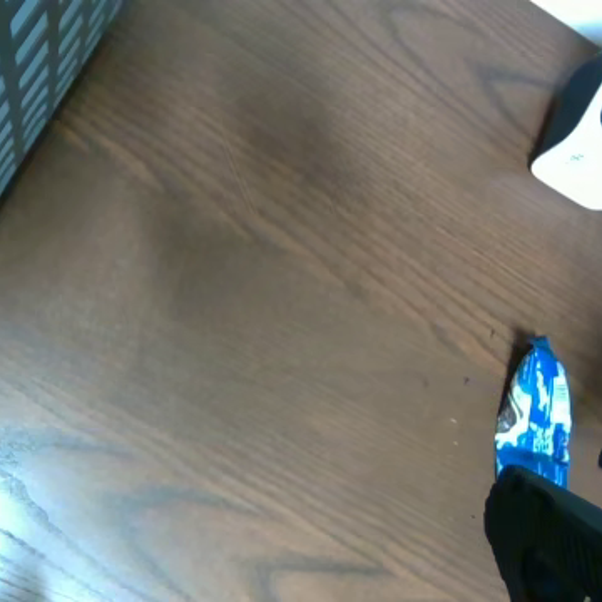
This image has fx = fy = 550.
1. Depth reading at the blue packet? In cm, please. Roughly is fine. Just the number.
44
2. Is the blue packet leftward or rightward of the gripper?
right
